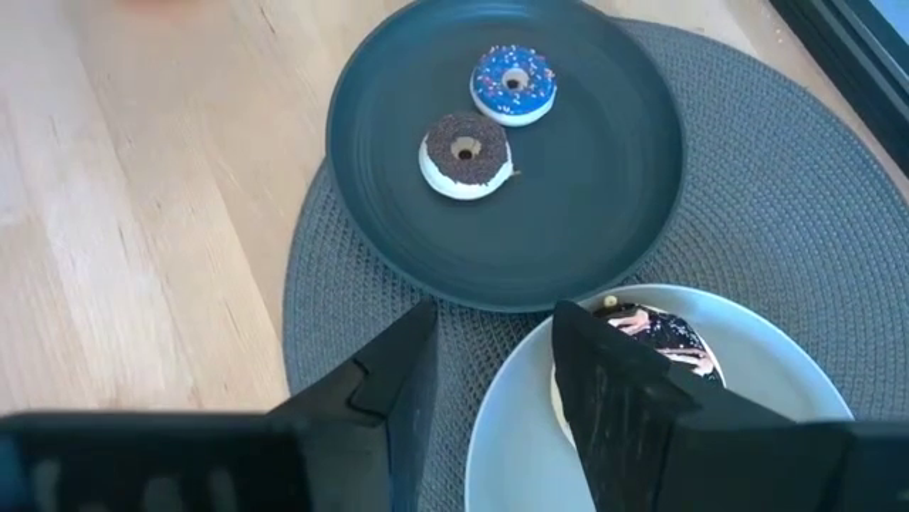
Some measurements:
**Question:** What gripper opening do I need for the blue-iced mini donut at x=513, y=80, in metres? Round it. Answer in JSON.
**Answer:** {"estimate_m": 0.05}

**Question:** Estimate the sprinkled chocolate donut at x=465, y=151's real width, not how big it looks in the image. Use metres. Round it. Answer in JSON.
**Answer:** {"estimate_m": 0.05}

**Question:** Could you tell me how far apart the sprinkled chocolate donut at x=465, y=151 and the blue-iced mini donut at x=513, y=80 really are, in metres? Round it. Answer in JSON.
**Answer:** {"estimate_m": 0.06}

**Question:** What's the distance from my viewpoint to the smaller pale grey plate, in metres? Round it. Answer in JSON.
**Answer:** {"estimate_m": 0.23}

